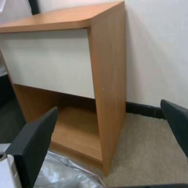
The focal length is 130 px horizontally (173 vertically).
From the camera's viewpoint, the farther of the table at <104, 65> and point <158, 110> is point <158, 110>.
In this image, the depth of point <140, 47> is roughly 581 millimetres.
The distance between the lens and point <152, 123> is 670 millimetres.
